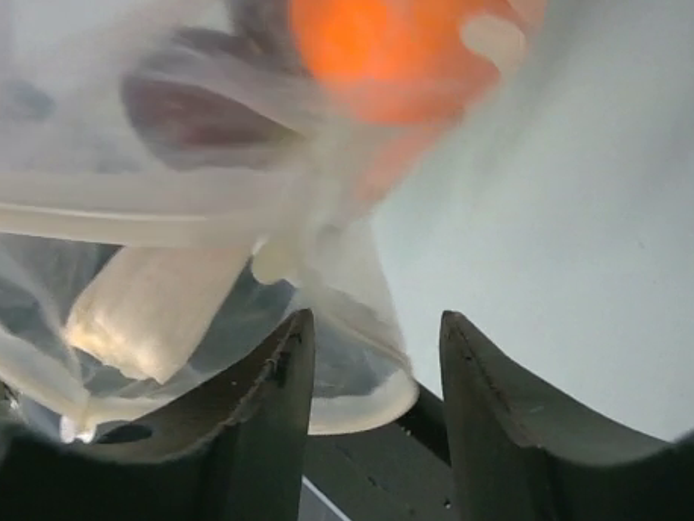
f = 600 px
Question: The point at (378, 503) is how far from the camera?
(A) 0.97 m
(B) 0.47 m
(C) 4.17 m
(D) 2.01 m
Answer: B

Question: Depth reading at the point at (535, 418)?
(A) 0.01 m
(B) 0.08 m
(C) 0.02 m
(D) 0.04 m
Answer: B

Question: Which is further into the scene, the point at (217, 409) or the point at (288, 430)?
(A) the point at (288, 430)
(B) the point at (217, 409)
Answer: A

